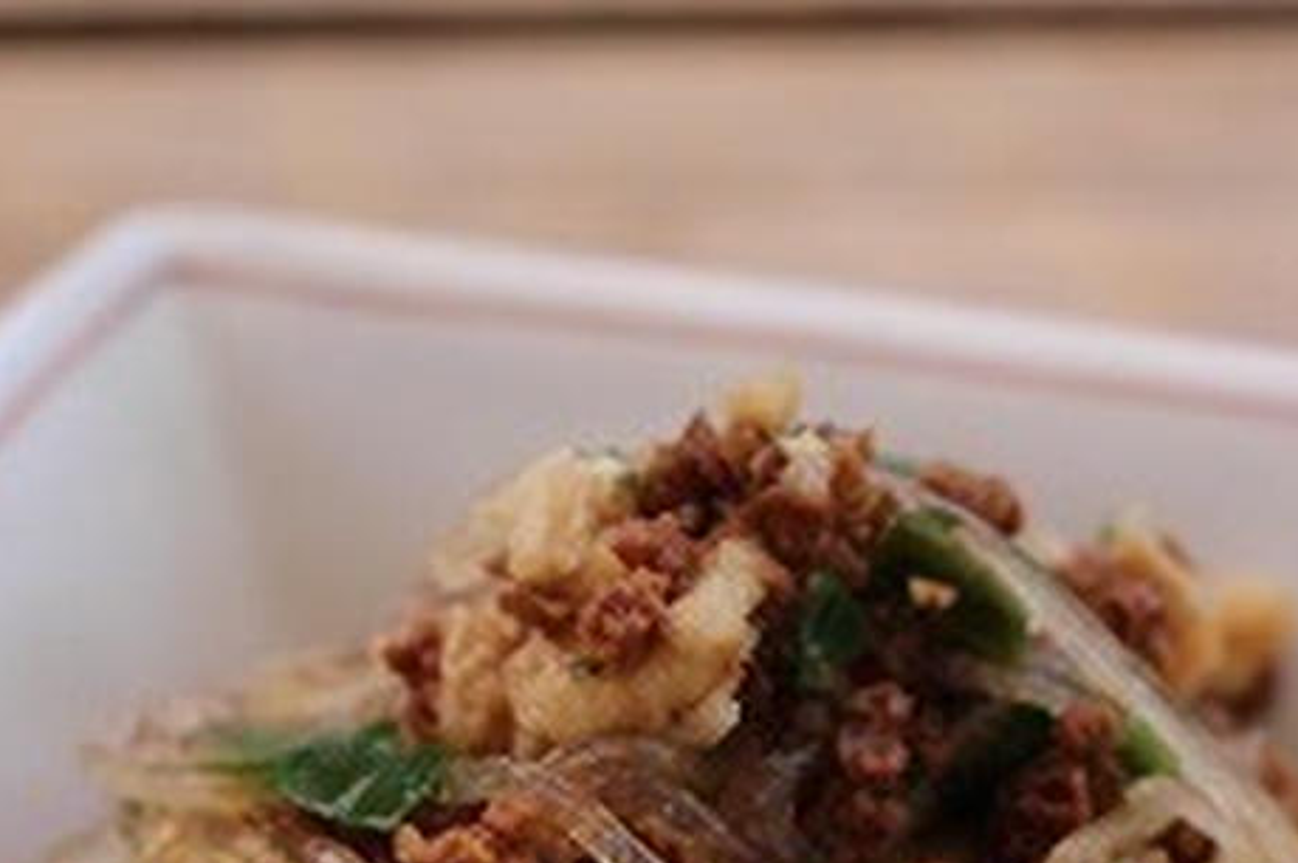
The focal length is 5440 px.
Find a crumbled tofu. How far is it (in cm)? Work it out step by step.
Position in the image: (656, 681)
Endpoints: (444, 714), (777, 579)
Apparent size = sqrt((777 - 444)**2 + (714 - 579)**2) = 359 px
Real size ~ 2.3 cm
Depth = focal length * real size / apparent size = 5440 * 2.3 / 359 = 34.9 cm
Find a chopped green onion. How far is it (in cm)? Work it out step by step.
Position in the image: (342, 771)
Endpoints: (210, 760), (438, 782)
Apparent size = sqrt((438 - 210)**2 + (782 - 760)**2) = 229 px
Real size ~ 1.5 cm
Depth = focal length * real size / apparent size = 5440 * 1.5 / 229 = 35.6 cm
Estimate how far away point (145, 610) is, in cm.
41.9
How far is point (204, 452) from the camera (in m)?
0.427
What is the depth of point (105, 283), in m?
0.419
